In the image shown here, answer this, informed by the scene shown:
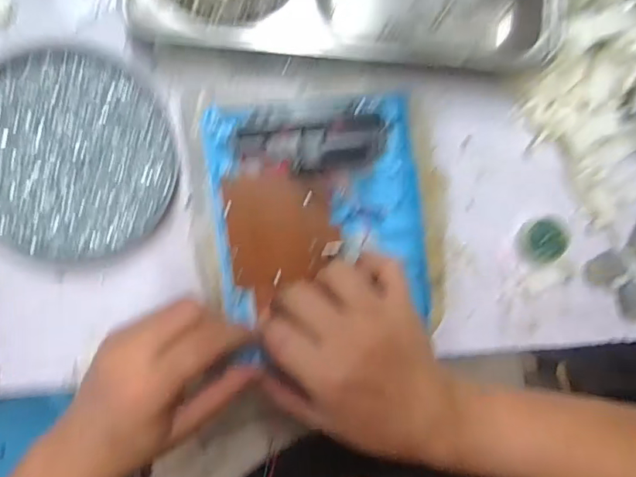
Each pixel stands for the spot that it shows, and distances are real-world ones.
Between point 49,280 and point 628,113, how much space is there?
1.433ft

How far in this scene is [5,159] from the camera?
0.319m

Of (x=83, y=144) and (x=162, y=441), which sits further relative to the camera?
(x=83, y=144)

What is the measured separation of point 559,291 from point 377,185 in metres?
0.176

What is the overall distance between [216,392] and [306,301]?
0.266 feet

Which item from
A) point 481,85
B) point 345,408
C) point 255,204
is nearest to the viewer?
point 345,408

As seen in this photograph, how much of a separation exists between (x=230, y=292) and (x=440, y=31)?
0.236 m

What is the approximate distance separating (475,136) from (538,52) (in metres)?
0.069

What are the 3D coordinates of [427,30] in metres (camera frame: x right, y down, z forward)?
(0.079, -0.150, 0.346)

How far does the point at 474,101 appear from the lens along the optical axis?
355mm

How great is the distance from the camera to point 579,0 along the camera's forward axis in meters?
0.345

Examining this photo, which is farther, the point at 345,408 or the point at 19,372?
the point at 19,372

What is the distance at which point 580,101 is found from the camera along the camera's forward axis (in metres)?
0.351

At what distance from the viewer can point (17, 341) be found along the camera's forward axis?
33.9cm

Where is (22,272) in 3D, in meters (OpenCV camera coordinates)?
(-0.199, 0.023, 0.331)

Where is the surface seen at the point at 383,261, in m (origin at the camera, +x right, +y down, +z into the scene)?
(0.040, 0.014, 0.295)

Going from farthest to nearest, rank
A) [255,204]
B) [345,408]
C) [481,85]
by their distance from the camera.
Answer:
[481,85] → [255,204] → [345,408]

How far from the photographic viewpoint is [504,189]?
14.58 inches

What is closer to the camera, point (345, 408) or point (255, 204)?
point (345, 408)

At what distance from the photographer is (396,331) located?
0.932ft

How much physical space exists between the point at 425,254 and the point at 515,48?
161 mm

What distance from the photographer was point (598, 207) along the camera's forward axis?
0.370m

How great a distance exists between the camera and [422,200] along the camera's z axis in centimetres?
31.9
